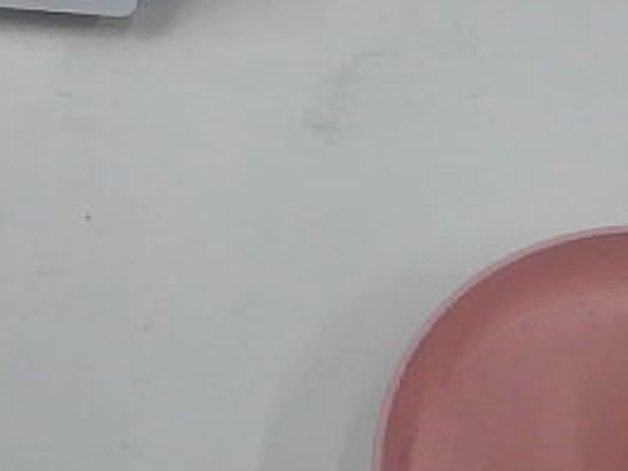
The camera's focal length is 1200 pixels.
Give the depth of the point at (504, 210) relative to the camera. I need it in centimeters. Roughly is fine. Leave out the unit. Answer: 47
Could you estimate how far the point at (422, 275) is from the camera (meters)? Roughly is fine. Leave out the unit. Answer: 0.45
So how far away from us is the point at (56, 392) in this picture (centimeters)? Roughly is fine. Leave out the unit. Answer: 41
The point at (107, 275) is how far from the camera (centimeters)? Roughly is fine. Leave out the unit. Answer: 45
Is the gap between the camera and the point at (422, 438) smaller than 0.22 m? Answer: No.
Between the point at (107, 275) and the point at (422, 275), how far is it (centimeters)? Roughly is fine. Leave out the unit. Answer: 12
